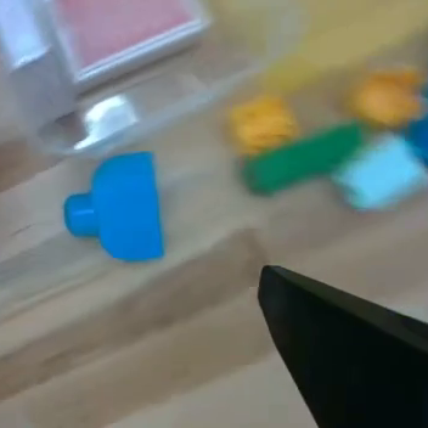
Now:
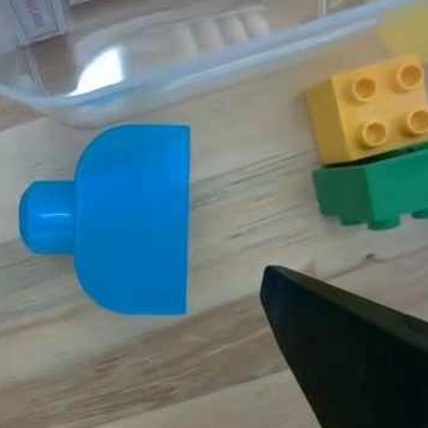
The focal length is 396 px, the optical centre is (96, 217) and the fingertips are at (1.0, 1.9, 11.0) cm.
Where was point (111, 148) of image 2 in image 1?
[108, 171]
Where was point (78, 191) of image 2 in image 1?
[94, 197]
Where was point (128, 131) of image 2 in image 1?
[117, 160]
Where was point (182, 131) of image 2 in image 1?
[148, 155]
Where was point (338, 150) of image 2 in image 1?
[245, 152]
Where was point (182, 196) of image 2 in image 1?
[154, 191]
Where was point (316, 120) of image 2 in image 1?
[229, 138]
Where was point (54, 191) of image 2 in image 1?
[82, 199]
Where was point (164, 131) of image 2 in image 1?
[135, 157]
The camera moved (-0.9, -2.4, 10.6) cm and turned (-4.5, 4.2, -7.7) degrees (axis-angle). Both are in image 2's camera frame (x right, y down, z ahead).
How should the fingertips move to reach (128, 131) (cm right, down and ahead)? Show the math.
Same point in image 1: (117, 160)
Lens distortion: small
Corrected for the turn = (117, 160) rotated by (4.5, -4.2, 7.7) degrees = (98, 129)
Parallax in x = 98 - 128 = -30 px
Pixels from centre = 98 - 96 = 2 px
Depth = (focal length · move right - pixels from centre · move ahead) / parallax = (396 · (-0.9) - 2 · 10.6) / (-30) = (-356.4 - 21.2) / (-30) = -377.6 / (-30) = 12.6 cm
Right of the camera = (x - centre x) · depth / focal length = (128 - 96) · 12.6 / 396 = 1.0 cm
Down from the camera = (y - centre y) · depth / focal length = (131 - 217) · 12.6 / 396 = -2.7 cm
Offset = (right, down, depth) - fingertips = (1.0, -2.7, 12.6) - (1.0, 1.9, 11.0) = (0.0, -4.6, 1.6) cm
Is that point where the fingertips would close? no
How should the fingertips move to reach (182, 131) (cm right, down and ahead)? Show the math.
Same point in image 1: (148, 155)
Lens distortion: small
Corrected for the turn = (148, 155) rotated by (4.5, -4.2, 7.7) degrees = (129, 129)
Parallax in x = 129 - 182 = -53 px
Pixels from centre = 129 - 96 = 33 px
Depth = (focal length · move right - pixels from centre · move ahead) / parallax = (396 · (-0.9) - 33 · 10.6) / (-53) = (-356.4 - 349.8) / (-53) = -706.2 / (-53) = 13.3 cm
Right of the camera = (x - centre x) · depth / focal length = (182 - 96) · 13.3 / 396 = 2.9 cm
Down from the camera = (y - centre y) · depth / focal length = (131 - 217) · 13.3 / 396 = -2.9 cm
Offset = (right, down, depth) - fingertips = (2.9, -2.9, 13.3) - (1.0, 1.9, 11.0) = (1.9, -4.8, 2.3) cm
Is that point where the fingertips would close? no
